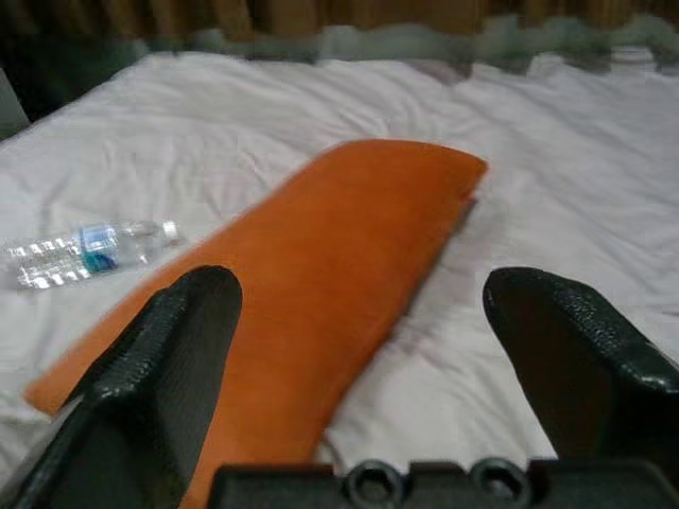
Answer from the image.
Input: How far does the spot at (392, 331) lie from the point of view of this shot?
Output: About 16.6 inches.
Input: What's the distance to the spot at (646, 297) from the camera position?
Output: About 16.7 inches.
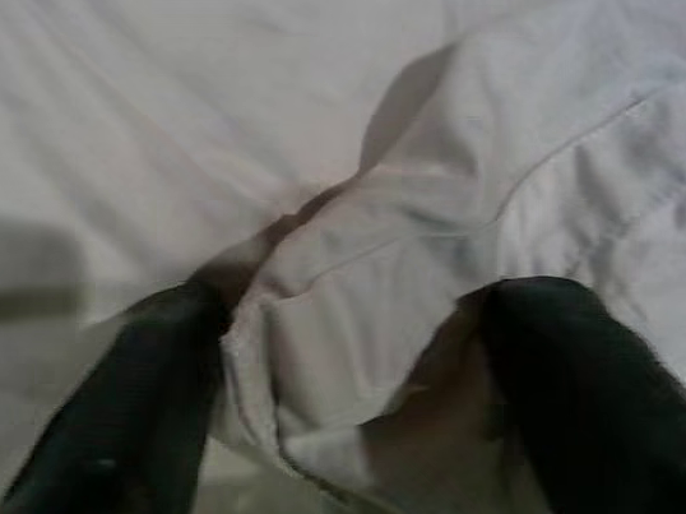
Input: How far does the spot at (518, 165) lie from the point of view of this shot?
Output: About 3.8 inches.
Input: What's the distance to the spot at (327, 12) from the camera position?
Output: About 4.1 inches.
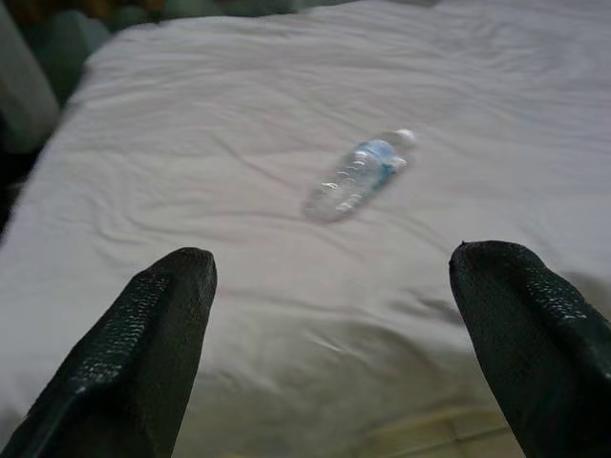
Input: How far does the spot at (578, 243) lie from the point of view of this shot?
Output: About 16.1 inches.
Input: What's the distance to the spot at (523, 349) from the camera position?
Output: About 2.7 inches.
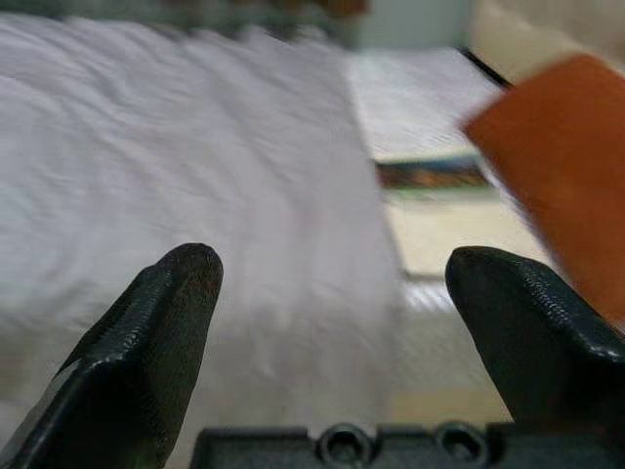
Input: How far does the spot at (403, 195) lie from the point of view of this shot?
Output: About 24.4 inches.
Input: What's the distance to the spot at (83, 167) from the camera position?
Output: About 23.5 inches.
